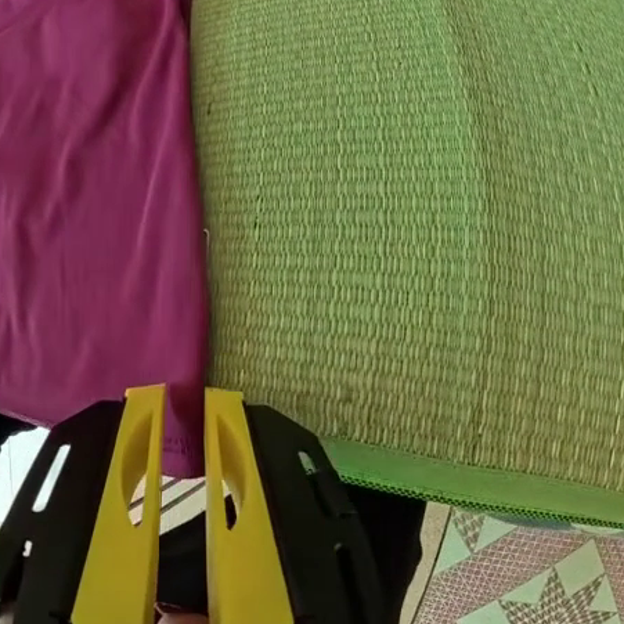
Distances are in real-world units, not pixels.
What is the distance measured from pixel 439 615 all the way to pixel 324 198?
0.923 m

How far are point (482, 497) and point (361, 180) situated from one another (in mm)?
170

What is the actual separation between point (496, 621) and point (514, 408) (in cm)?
85.9

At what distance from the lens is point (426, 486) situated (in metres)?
0.177

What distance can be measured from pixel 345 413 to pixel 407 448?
0.036 m

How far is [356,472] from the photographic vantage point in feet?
0.608

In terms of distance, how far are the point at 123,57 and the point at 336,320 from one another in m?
0.252

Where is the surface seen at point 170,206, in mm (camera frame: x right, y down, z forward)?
(-81, -67, 225)

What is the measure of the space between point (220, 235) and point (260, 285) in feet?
0.134

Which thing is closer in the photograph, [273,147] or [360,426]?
[360,426]

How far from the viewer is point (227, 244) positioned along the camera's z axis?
0.740ft

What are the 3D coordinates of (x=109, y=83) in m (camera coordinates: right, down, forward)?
(-0.134, -0.180, 0.245)

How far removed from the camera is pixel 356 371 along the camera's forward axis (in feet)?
0.646

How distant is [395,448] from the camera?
0.184 m

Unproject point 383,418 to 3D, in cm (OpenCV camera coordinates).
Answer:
(3.7, 5.0, 18.9)

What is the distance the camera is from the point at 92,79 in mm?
247

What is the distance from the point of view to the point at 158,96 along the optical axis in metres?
0.244

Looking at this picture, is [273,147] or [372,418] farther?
[273,147]

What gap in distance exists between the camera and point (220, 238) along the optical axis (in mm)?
227

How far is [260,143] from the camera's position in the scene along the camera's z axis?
0.231 metres

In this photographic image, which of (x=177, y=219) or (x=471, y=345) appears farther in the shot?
(x=177, y=219)
